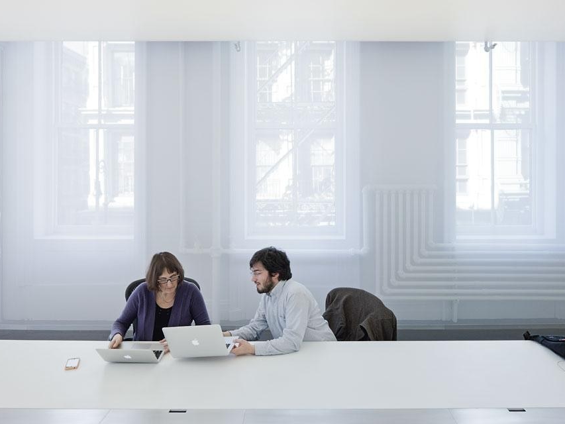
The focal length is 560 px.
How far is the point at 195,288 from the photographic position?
3123 millimetres

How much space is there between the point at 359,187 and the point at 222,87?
59.2 inches

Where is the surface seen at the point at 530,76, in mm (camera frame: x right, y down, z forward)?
(2252, -1228, 5049)

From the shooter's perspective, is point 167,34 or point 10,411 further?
point 167,34

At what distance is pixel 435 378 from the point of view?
2.22m

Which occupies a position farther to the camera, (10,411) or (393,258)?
(393,258)

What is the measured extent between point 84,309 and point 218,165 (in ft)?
5.86

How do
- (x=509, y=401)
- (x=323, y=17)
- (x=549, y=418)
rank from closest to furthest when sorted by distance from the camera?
(x=509, y=401)
(x=549, y=418)
(x=323, y=17)

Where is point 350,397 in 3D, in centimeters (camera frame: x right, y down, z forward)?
(24, 67, 201)

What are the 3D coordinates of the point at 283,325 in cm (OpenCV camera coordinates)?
(1, 58, 287)

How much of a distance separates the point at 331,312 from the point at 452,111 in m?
2.59

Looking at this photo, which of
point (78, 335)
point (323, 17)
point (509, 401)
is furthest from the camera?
point (78, 335)

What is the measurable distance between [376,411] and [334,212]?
7.47 ft

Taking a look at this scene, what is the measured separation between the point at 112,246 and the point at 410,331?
275 centimetres

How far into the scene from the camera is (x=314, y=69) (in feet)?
16.4

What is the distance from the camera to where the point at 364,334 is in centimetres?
290

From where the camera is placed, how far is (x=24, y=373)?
7.47ft

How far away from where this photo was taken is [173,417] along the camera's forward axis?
2529mm

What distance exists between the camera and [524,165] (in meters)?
5.05

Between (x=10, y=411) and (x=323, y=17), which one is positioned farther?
(x=323, y=17)

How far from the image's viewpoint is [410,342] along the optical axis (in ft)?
8.95

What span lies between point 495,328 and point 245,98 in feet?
9.93

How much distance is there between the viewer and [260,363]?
240cm
